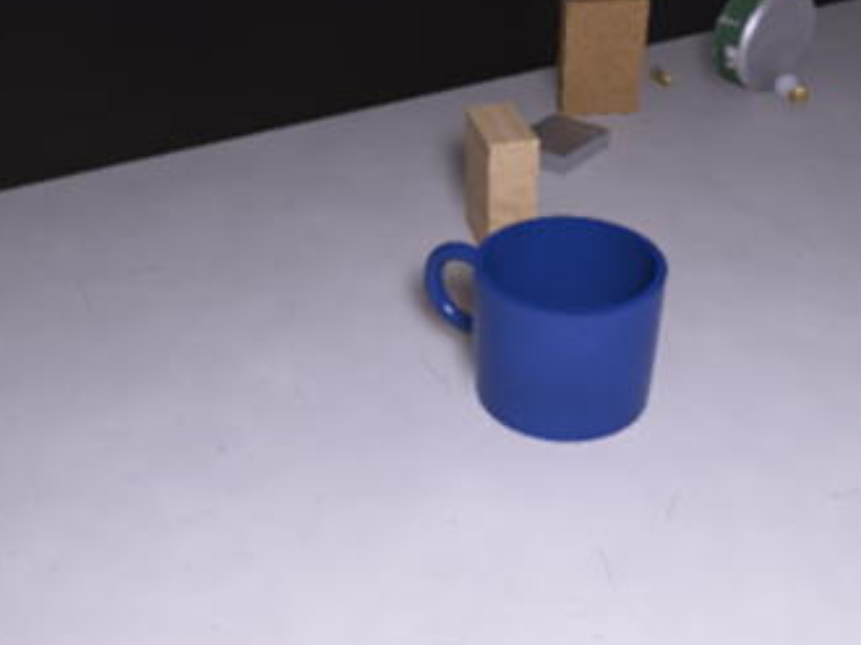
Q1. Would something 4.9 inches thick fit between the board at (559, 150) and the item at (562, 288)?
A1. yes

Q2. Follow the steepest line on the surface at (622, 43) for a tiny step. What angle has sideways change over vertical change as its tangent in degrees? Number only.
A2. 0

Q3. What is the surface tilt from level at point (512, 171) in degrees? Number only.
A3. 90

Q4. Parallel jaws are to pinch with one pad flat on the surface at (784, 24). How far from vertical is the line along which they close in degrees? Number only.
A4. 90

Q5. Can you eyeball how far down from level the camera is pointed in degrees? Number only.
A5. 35

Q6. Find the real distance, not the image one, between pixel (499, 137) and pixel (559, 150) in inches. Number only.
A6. 6.0

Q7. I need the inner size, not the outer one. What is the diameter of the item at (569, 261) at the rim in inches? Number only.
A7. 3.2

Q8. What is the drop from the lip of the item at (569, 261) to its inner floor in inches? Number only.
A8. 2.8

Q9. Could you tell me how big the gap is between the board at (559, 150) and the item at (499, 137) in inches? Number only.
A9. 2.9

